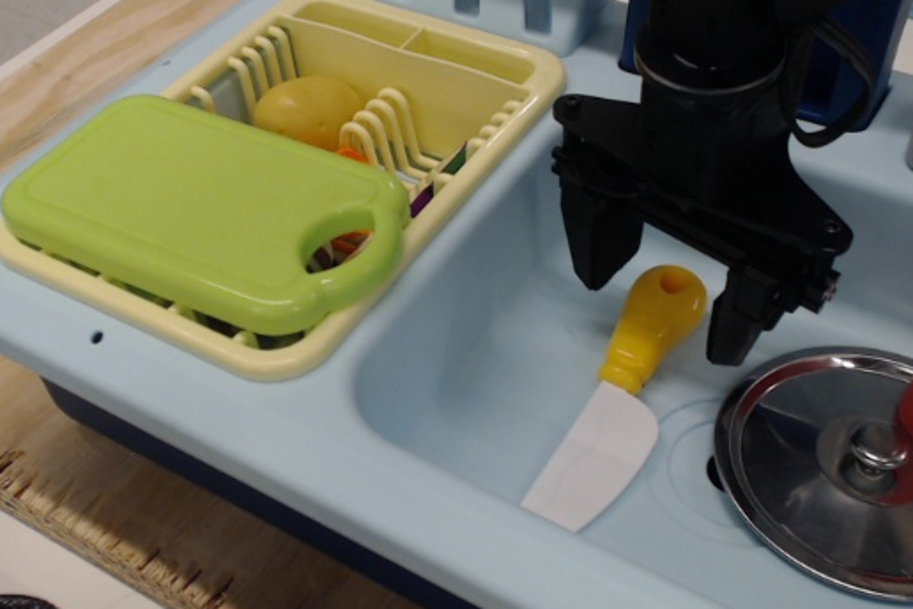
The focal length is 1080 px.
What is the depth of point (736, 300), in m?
0.323
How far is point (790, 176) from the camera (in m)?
0.316
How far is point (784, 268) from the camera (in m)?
0.312
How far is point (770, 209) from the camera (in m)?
0.308
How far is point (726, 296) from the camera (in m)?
0.326
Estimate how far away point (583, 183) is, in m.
0.343
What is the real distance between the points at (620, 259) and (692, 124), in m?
0.094
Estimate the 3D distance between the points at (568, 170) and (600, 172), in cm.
1.0
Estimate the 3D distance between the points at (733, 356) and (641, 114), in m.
0.087
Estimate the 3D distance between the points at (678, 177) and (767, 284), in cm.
4.0
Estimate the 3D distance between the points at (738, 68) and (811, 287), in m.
0.073
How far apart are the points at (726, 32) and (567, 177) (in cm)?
8.9
